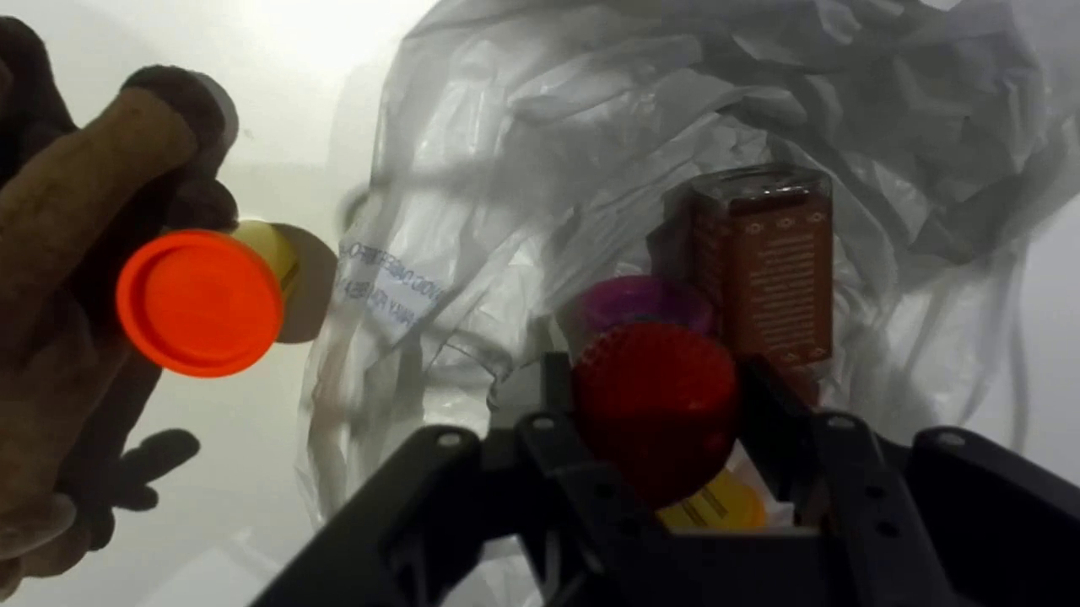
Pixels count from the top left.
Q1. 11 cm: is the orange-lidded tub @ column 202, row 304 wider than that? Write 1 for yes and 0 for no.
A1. 0

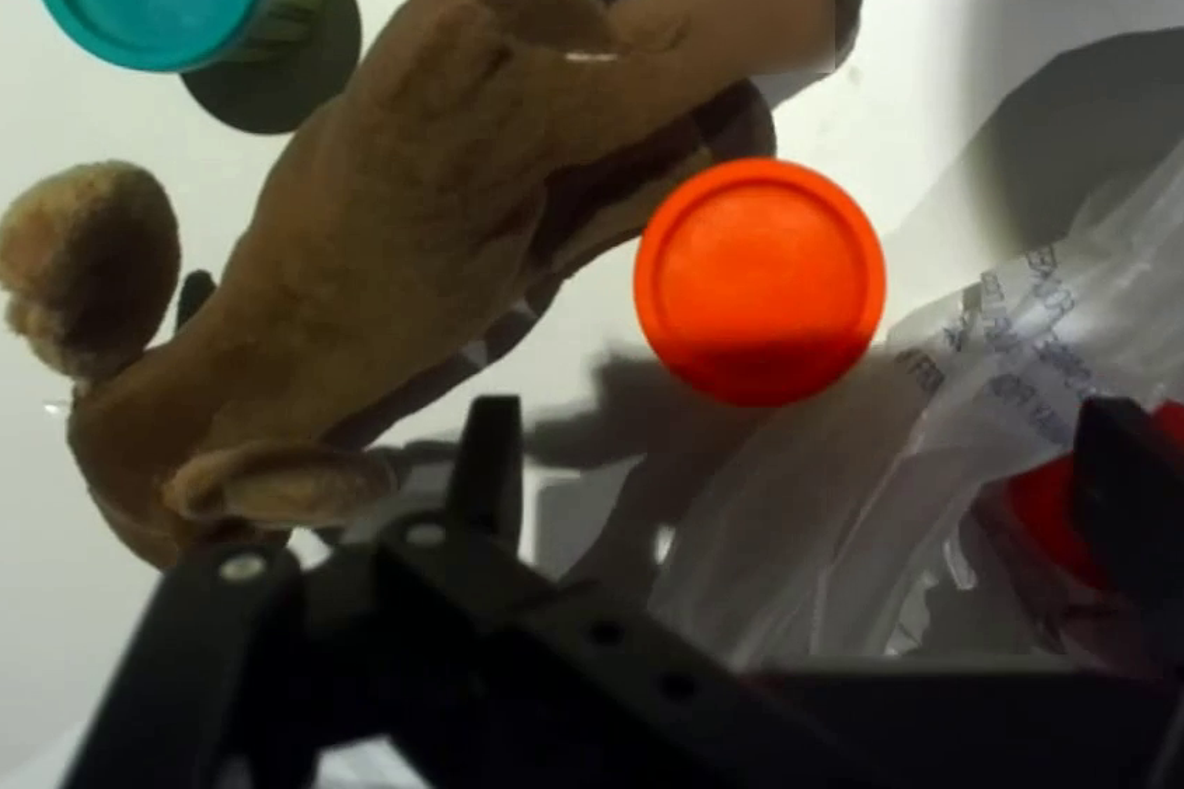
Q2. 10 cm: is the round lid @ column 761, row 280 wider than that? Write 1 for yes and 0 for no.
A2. 0

